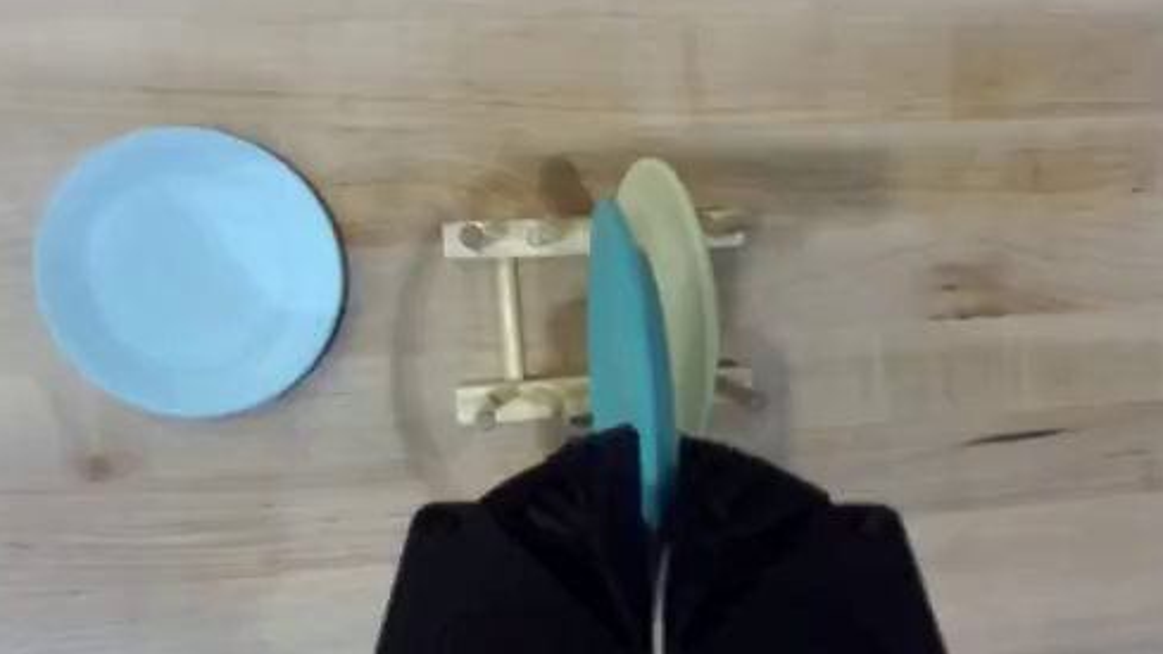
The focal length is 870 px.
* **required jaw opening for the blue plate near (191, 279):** 11.6 centimetres
